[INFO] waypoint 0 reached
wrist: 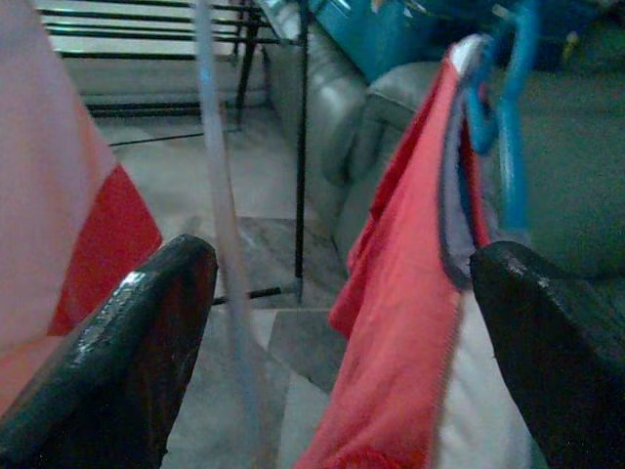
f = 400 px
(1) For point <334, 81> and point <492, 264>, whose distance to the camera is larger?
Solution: point <334, 81>
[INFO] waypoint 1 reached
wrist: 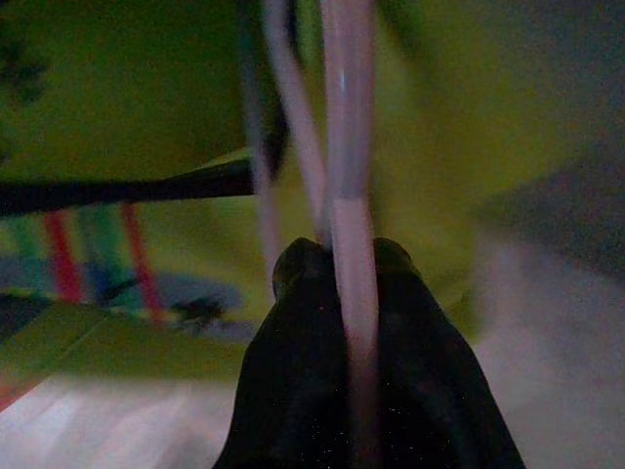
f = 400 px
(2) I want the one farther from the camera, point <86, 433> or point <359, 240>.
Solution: point <86, 433>
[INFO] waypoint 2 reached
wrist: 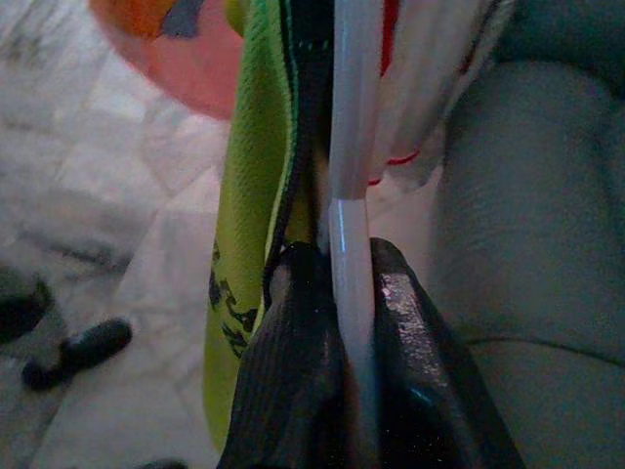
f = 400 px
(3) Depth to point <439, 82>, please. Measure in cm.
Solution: 68.8 centimetres
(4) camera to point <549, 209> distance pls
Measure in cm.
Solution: 51.9 centimetres
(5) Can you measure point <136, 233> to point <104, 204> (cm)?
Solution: 11.1 centimetres
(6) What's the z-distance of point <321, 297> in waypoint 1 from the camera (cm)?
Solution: 6.5 centimetres
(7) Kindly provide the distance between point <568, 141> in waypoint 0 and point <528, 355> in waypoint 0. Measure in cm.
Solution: 52.4 centimetres
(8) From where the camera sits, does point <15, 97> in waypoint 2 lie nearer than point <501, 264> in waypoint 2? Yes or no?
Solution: no
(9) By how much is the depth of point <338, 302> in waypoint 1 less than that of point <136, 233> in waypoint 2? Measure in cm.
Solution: 80.6 centimetres
